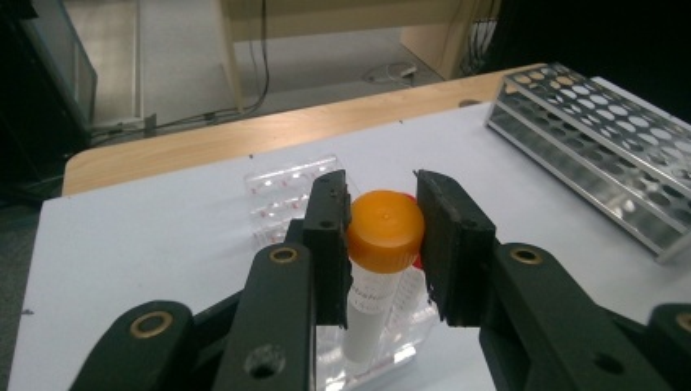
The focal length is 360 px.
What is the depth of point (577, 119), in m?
0.36
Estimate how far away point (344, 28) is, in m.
1.54
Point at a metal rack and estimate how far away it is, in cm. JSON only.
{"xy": [608, 144], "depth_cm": 33.8}
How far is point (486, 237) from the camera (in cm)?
7.8
